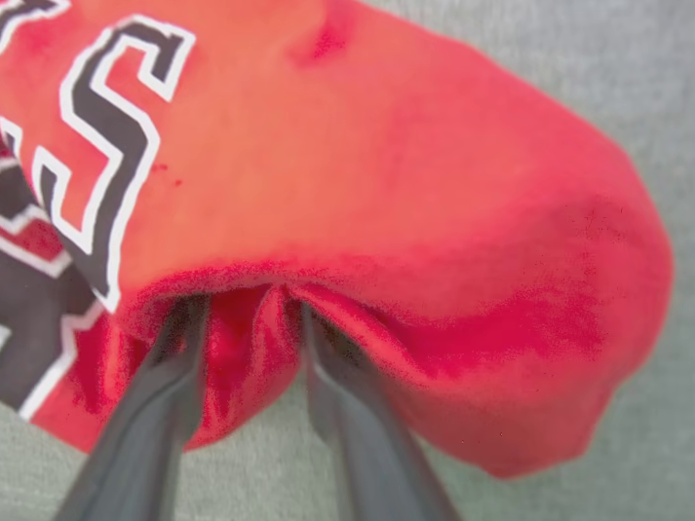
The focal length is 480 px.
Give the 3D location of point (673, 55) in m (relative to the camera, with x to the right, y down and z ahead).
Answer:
(0.073, -0.046, 0.122)

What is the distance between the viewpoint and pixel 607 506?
0.400 feet

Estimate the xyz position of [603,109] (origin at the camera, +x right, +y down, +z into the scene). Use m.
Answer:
(0.058, -0.035, 0.123)

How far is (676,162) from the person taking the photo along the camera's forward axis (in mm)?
119

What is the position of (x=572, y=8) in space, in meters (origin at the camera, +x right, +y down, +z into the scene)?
(0.053, -0.061, 0.126)

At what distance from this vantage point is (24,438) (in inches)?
5.74

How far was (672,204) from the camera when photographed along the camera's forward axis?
119 mm

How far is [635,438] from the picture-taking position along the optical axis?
12.2cm

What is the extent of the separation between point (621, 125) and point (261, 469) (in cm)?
12.8

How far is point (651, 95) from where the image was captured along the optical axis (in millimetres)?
121

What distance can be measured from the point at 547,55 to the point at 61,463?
7.36 inches

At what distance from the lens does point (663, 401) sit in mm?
121

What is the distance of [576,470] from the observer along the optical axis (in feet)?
0.40

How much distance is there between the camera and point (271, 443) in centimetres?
13.7
